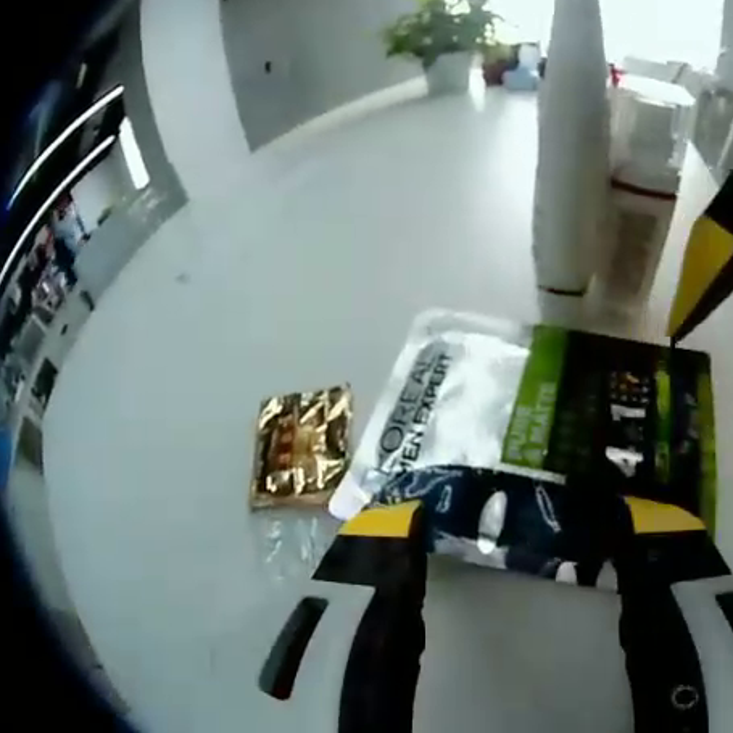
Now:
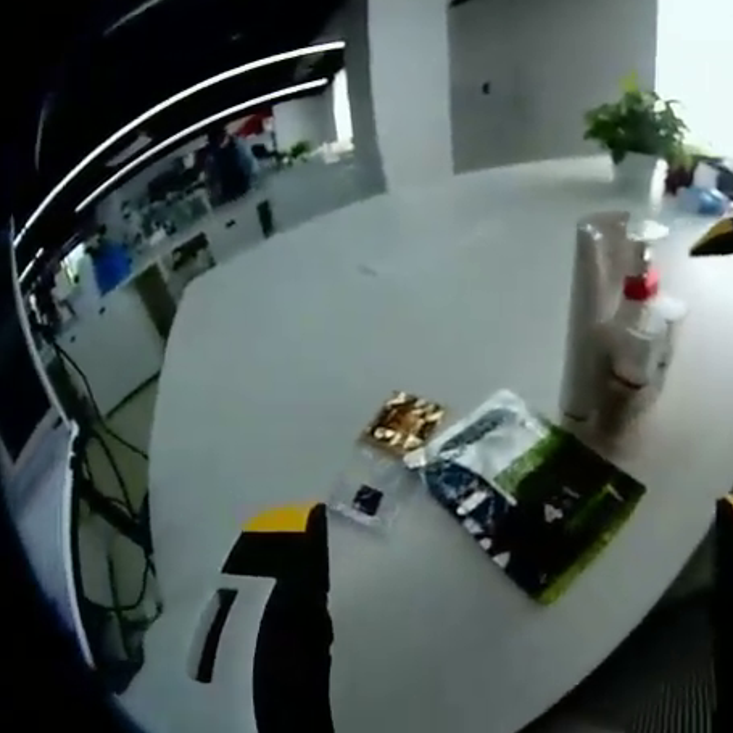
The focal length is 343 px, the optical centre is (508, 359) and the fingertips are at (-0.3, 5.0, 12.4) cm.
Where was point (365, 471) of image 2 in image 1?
[286, 563]
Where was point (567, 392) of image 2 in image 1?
[557, 257]
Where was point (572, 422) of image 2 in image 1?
[566, 304]
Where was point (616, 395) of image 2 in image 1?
[626, 237]
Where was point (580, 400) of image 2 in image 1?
[577, 262]
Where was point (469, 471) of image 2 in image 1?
[446, 469]
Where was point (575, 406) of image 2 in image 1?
[570, 274]
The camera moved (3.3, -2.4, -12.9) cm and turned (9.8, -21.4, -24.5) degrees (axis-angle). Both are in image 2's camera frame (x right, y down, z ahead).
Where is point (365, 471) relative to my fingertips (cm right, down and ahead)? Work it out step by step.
Same point in image 1: (286, 563)
Lens distortion: noticeable, but triangulation still works here
With the camera's turn undone = (286, 563) rotated by (-9.8, 21.4, 24.5) degrees = (359, 522)
Parallax in y = 522 - 471 = 51 px
Pixels from centre = 522 - 359 = 163 px
Depth = (focal length * move down - pixels from centre * move ahead) / parallax = (343 * (-2.4) - 163 * (-12.9)) / 51 = (-823.2 - (-2102.7)) / 51 = 1279.5 / 51 = 25.1 cm
Right of the camera ~ -11.6 cm
Down from the camera ~ 9.1 cm
Offset = (right, down, depth) - fingertips = (-11.6, 9.1, 25.1) - (-0.3, 5.0, 12.4) = (-11.3, 4.1, 12.7) cm
Would closing now pinch that exact spot? no
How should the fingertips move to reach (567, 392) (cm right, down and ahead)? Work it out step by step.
Same point in image 1: (557, 257)
Lens distortion: small
With the camera's turn undone = (557, 257) rotated by (-9.8, 21.4, 24.5) degrees = (727, 369)
Parallax in x = 727 - 567 = 160 px
Pixels from centre = 727 - 508 = 219 px
Depth = (focal length * move right - pixels from centre * move ahead) / parallax = (343 * 3.3 - 219 * (-12.9)) / 160 = (1131.9 - (-2825.1)) / 160 = 3957 / 160 = 24.7 cm
Right of the camera = (x - centre x) * depth / focal length = (567 - 508) * 24.7 / 343 = 4.2 cm
Down from the camera = (y - centre y) * depth / focal length = (392 - 359) * 24.7 / 343 = 2.4 cm
Offset = (right, down, depth) - fingertips = (4.2, 2.4, 24.7) - (-0.3, 5.0, 12.4) = (4.5, -2.6, 12.3) cm
Would closing now pinch that exact spot? no
